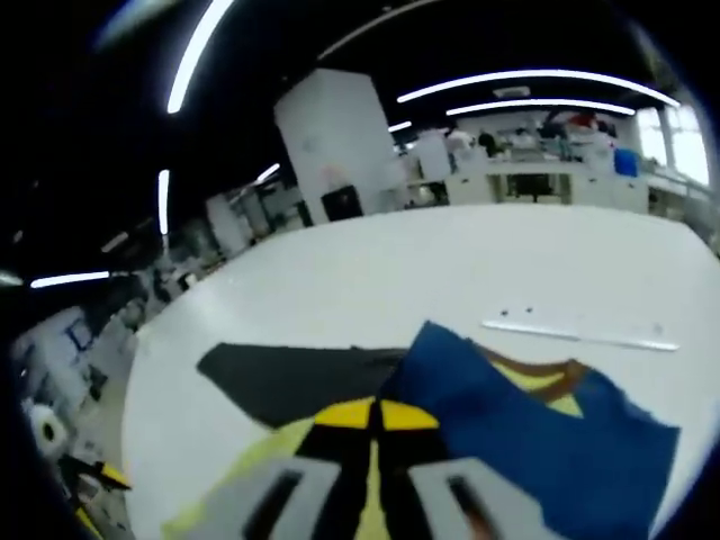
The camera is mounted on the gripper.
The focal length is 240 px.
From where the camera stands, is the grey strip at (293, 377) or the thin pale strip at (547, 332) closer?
The thin pale strip
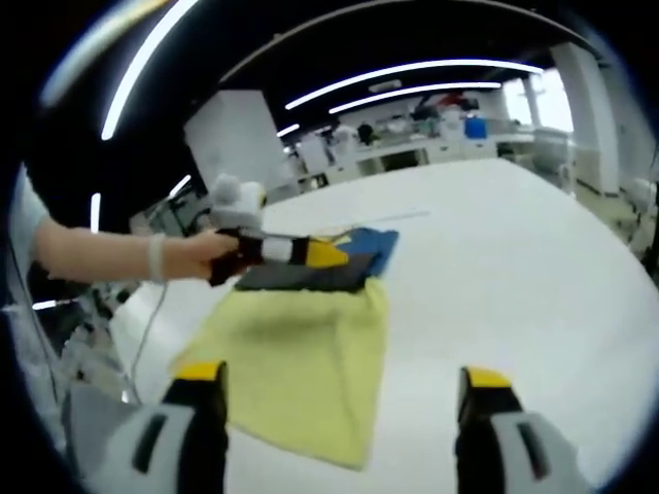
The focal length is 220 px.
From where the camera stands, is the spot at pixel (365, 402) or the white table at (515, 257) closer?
The spot at pixel (365, 402)
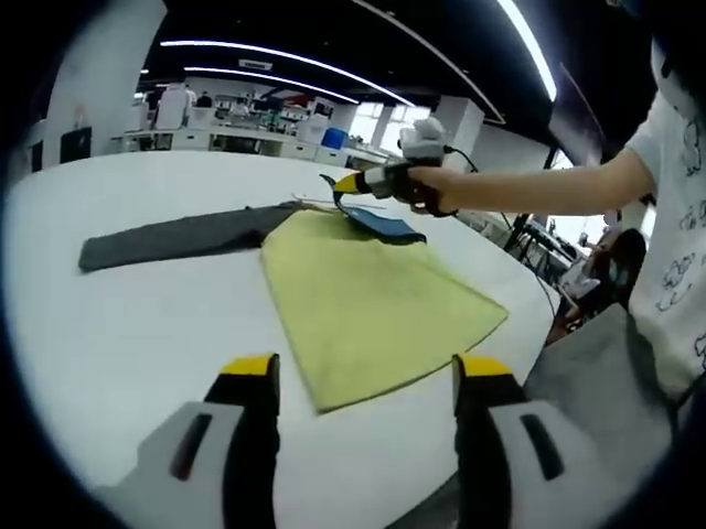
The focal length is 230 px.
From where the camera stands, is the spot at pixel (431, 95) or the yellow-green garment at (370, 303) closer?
The yellow-green garment at (370, 303)
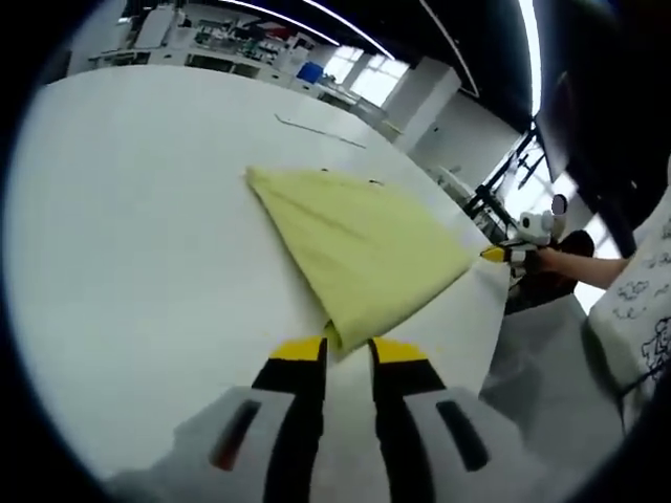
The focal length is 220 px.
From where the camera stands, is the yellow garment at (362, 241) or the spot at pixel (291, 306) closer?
The spot at pixel (291, 306)
